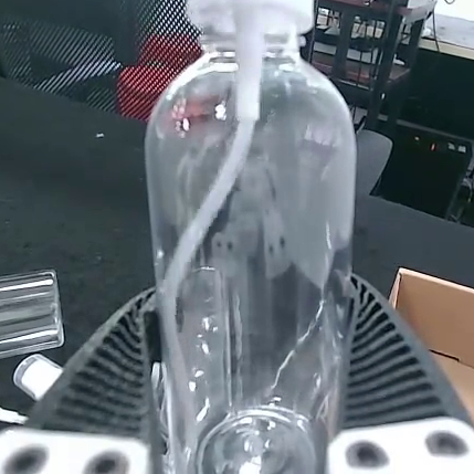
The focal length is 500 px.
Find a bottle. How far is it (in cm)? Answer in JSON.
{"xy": [251, 141], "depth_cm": 12.1}
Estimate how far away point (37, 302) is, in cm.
32.6
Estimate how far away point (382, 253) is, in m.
0.457
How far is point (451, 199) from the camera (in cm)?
180.2
